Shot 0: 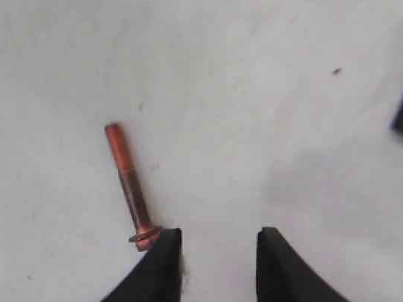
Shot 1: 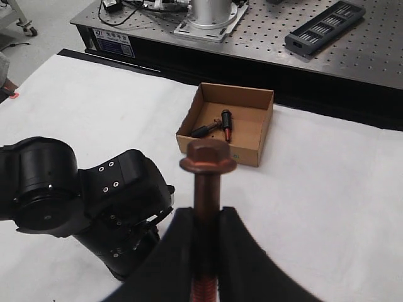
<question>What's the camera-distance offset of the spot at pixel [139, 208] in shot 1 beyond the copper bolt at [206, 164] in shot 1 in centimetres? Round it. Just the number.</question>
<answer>20</answer>
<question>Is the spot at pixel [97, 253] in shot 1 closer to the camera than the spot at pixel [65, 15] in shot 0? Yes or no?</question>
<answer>No</answer>
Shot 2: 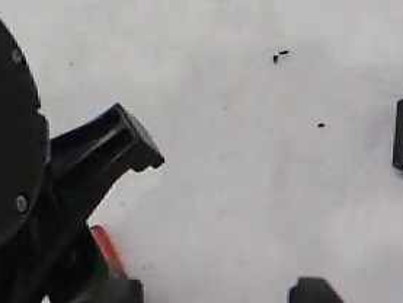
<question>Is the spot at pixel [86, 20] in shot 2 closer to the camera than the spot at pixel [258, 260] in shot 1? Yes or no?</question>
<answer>No</answer>
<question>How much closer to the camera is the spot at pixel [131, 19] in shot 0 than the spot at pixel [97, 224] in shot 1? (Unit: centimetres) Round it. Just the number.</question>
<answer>11</answer>
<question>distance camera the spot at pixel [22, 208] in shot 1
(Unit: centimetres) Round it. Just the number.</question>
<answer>25</answer>
